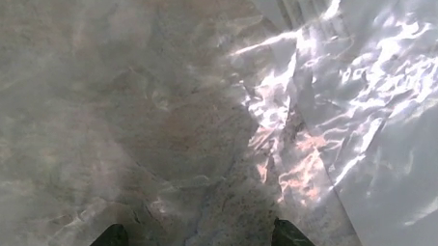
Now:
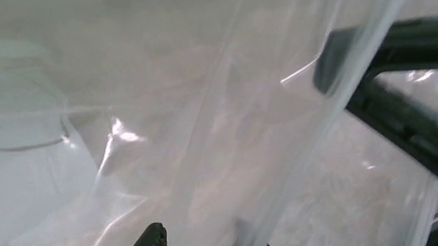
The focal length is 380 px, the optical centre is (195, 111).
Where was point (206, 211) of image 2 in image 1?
out of view
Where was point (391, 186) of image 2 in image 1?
out of view
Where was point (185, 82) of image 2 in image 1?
out of view
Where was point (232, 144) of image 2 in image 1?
out of view
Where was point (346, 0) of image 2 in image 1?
out of view
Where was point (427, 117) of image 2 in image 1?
moved
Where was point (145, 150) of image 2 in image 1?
out of view
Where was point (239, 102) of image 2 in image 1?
out of view
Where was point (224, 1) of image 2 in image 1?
out of view
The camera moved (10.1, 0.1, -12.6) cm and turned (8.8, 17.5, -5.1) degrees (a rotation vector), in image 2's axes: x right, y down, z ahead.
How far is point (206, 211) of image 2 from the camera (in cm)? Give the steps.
Same point in image 1: out of view, so can't triangulate
Depth by eye ~ 25.8 cm
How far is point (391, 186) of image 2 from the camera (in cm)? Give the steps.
Same point in image 1: out of view, so can't triangulate
Depth by eye ~ 30.5 cm
